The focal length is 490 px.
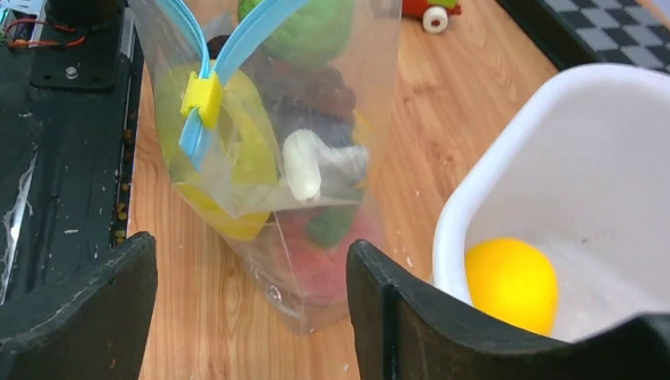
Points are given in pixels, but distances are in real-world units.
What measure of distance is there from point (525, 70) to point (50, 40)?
0.50 metres

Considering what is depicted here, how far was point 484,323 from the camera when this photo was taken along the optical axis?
0.09 metres

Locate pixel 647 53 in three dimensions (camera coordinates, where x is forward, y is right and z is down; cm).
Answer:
(59.5, 34.7, -15.3)

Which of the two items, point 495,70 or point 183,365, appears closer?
point 183,365

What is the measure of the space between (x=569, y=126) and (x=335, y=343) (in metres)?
0.21

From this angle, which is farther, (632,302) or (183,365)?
(632,302)

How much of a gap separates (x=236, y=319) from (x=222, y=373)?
3.6 cm

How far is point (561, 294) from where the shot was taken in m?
0.40

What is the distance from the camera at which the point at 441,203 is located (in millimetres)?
431

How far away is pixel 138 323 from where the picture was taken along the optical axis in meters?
0.12

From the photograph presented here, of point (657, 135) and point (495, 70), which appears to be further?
point (495, 70)

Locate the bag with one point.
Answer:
(282, 145)

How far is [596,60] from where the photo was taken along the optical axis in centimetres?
56.1

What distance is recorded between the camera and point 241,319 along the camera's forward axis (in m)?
0.32

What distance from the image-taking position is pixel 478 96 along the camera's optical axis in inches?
21.06

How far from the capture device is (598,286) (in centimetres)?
41.6

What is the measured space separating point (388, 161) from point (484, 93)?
16.6 centimetres

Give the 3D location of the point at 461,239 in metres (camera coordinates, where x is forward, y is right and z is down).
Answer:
(0.222, 0.054, 0.022)
